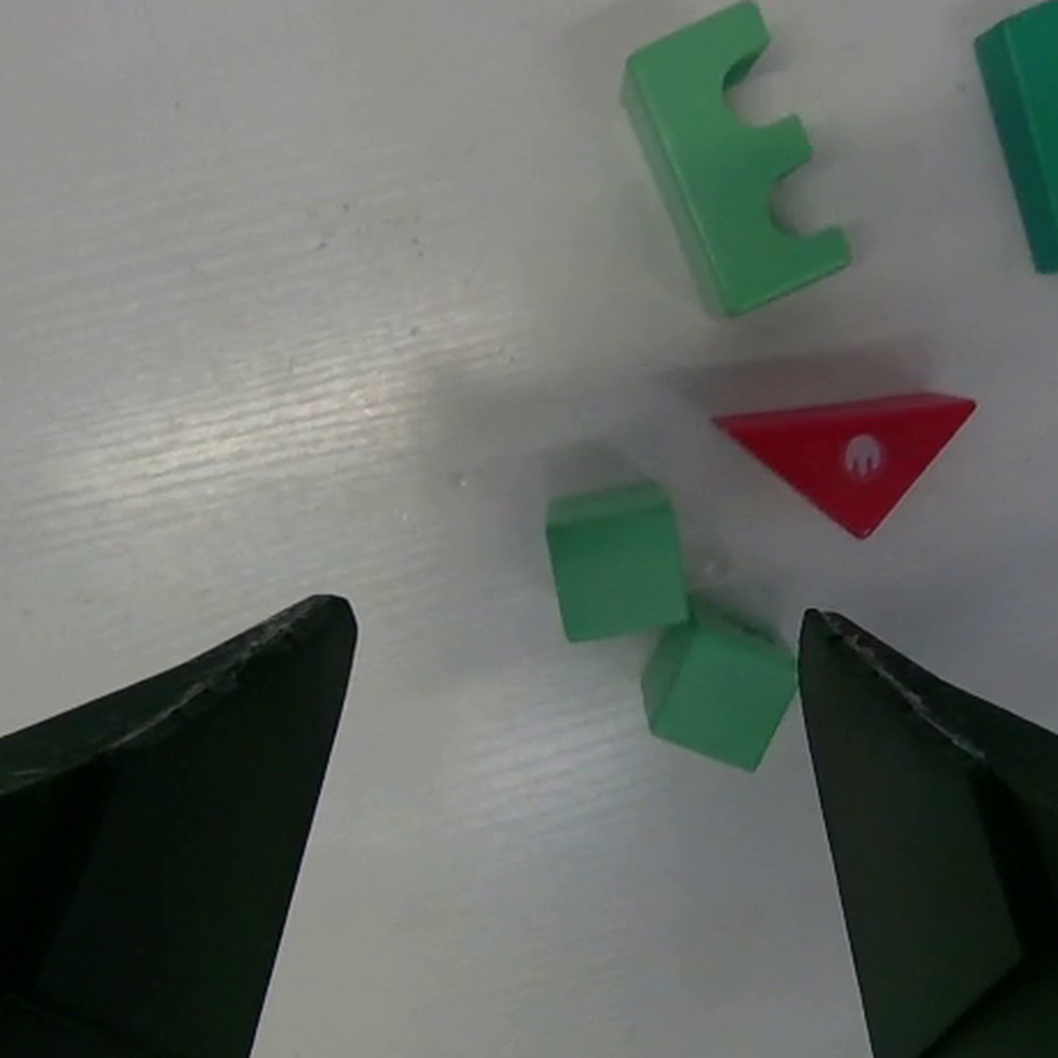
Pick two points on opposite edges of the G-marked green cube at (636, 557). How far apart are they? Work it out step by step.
Real span ≈ 3.0 cm
Opposite edges: (555, 572), (682, 549)
Apparent span = sqrt((682 - 555)^2 + (572 - 549)^2) = 129 px
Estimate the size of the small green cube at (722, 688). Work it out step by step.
Real span ≈ 3.5 cm
Opposite edges: (655, 655), (780, 718)
Apparent span = sqrt((780 - 655)^2 + (718 - 655)^2) = 140 px
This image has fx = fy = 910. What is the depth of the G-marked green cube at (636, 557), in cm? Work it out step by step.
Distance from the camera = focal length * real span / apparent span = 910 * 3.0 / 129 = 21.2 cm
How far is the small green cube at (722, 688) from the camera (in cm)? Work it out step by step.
Distance from the camera = focal length * real span / apparent span = 910 * 3.5 / 140 = 22.8 cm
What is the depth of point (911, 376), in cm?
23.3
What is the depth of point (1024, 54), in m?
0.206
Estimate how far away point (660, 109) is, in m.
0.191
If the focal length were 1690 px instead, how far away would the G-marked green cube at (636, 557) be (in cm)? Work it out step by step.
Distance from the camera = focal length * real span / apparent span = 1690 * 3.0 / 129 = 39.3 cm
